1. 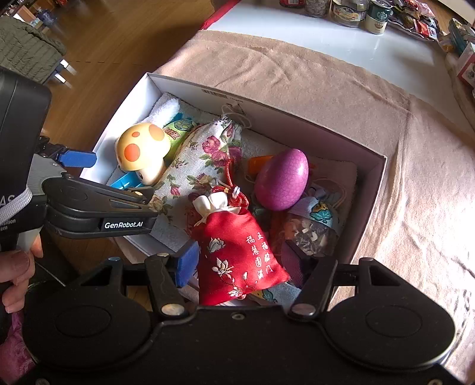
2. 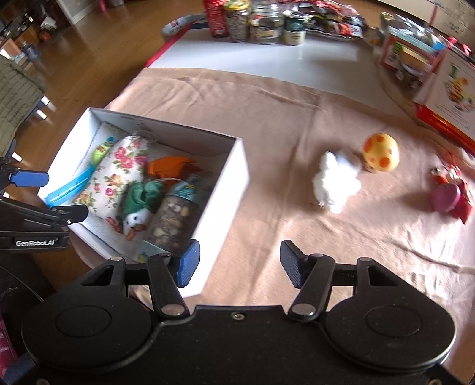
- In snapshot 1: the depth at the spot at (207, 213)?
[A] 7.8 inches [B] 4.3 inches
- A
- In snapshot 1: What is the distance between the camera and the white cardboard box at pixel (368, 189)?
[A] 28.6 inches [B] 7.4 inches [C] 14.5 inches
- B
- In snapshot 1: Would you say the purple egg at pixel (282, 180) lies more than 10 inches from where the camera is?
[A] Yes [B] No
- B
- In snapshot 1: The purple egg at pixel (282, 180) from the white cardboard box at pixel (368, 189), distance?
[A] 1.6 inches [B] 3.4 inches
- B
